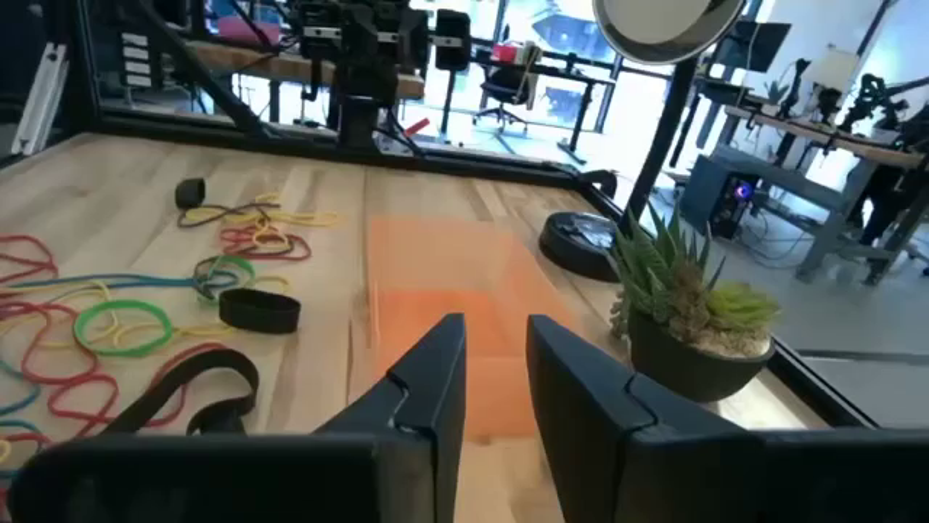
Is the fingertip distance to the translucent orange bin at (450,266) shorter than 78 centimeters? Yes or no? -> yes
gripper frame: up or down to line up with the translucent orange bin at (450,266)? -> down
